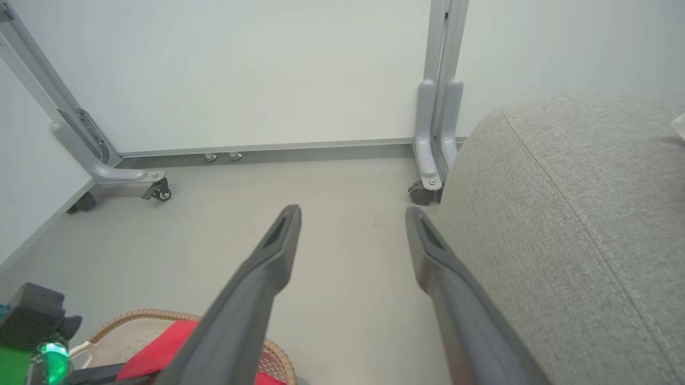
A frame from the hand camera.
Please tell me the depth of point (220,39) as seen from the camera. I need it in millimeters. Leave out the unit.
592
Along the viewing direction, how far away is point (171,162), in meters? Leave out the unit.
0.894
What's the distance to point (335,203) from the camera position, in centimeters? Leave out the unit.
67.7
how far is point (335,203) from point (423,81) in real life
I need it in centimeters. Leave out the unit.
36.9
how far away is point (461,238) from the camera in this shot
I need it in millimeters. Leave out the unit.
322
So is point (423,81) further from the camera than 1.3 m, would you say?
nope
